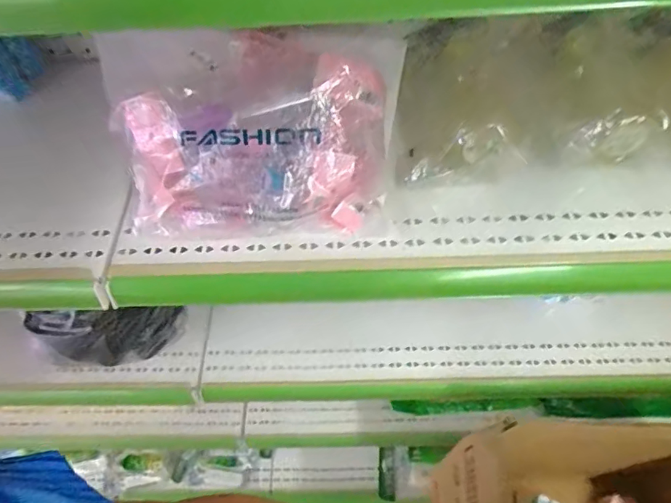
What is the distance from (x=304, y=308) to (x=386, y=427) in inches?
15.44

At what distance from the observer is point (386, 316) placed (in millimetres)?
740

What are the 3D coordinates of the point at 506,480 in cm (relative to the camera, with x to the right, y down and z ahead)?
(35.0, 46.9, 100.0)

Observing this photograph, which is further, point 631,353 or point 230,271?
point 631,353

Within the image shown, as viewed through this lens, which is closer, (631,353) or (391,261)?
(391,261)

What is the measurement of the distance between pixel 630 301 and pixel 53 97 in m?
0.913

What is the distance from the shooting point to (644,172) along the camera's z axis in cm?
49.6

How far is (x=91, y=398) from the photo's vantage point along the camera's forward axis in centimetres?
74.5

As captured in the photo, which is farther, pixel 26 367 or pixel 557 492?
pixel 557 492

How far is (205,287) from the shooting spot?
45.6cm

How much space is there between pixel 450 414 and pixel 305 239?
681mm

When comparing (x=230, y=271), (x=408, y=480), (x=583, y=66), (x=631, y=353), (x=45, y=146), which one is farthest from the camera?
(x=408, y=480)

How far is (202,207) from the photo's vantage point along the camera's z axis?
0.458 metres

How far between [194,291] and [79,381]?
0.410 metres

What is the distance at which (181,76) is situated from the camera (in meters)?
0.442

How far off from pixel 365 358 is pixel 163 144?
44.8cm

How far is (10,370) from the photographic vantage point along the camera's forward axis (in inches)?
28.71

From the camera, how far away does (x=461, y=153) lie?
470mm

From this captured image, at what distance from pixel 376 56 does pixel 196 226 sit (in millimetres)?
225

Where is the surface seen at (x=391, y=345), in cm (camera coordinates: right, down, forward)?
(8.5, 14.3, 74.4)

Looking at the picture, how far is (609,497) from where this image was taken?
0.945 m

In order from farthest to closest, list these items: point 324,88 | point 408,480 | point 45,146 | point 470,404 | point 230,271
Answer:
point 408,480
point 470,404
point 45,146
point 230,271
point 324,88

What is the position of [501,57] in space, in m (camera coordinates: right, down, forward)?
(0.189, -0.221, 0.556)
